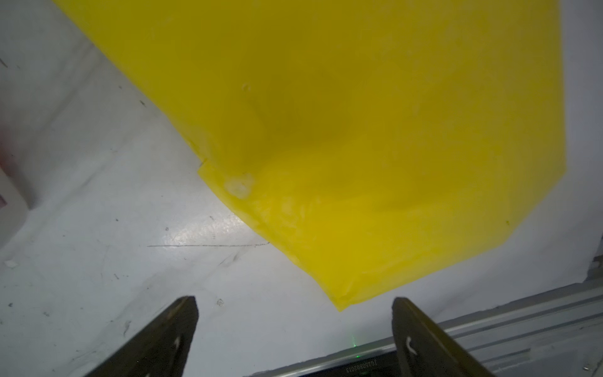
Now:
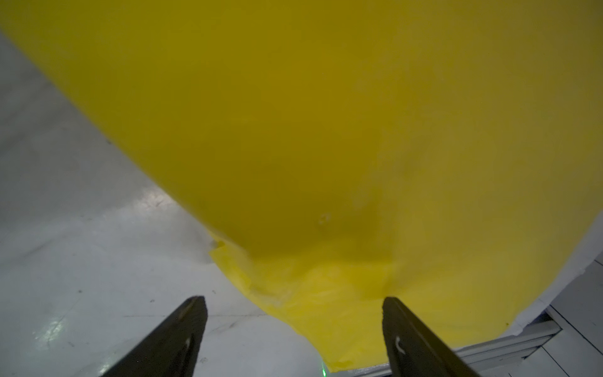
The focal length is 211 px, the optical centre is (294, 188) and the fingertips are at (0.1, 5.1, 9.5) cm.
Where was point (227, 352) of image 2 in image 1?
[238, 291]
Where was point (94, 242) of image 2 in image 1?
[121, 172]
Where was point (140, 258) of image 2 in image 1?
[153, 187]
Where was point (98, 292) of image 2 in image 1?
[128, 222]
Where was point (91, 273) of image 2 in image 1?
[122, 204]
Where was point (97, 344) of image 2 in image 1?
[134, 278]
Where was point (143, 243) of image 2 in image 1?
[153, 173]
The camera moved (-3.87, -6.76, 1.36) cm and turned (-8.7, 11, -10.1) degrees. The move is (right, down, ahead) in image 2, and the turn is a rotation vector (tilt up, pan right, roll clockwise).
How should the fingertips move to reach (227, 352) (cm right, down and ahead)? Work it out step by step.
Same point in image 1: (238, 291)
Lens distortion: small
With the camera's turn undone = (238, 291) rotated by (8.7, -11, 10.1) degrees = (181, 245)
Parallax in y = 245 − 352 = -107 px
Pixels from centre = 245 − 188 = 57 px
Depth = (focal length × move down − pixels from centre × move ahead) ÷ parallax = (211 × (-6.76) − 57 × 1.36) ÷ (-107) = (-1426.36 − 77.52) ÷ (-107) = -1503.88 ÷ (-107) = 14.1 cm
Right of the camera ≈ -4.5 cm
Down from the camera ≈ 10.2 cm
Offset = (right, down, depth) − fingertips = (-4.5, 10.2, 14.1) − (0.1, 5.1, 9.5) = (-4.6, 5.1, 4.6) cm
Would the fingertips close on that exact spot? no
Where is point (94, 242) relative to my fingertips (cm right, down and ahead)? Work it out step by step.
Same point in image 1: (121, 172)
Lens distortion: small
With the camera's turn undone = (121, 172) rotated by (8.7, -11, 10.1) degrees = (41, 90)
Parallax in y = 90 − 242 = -152 px
Pixels from centre = 90 − 188 = -98 px
Depth = (focal length × move down − pixels from centre × move ahead) ÷ parallax = (211 × (-6.76) − (-98) × 1.36) ÷ (-152) = (-1426.36 − (-133.28)) ÷ (-152) = -1293.08 ÷ (-152) = 8.5 cm
Right of the camera ≈ -8.1 cm
Down from the camera ≈ 2.0 cm
Offset = (right, down, depth) − fingertips = (-8.1, 2.0, 8.5) − (0.1, 5.1, 9.5) = (-8.2, -3.1, -1.0) cm
Would the fingertips close on that exact spot? no
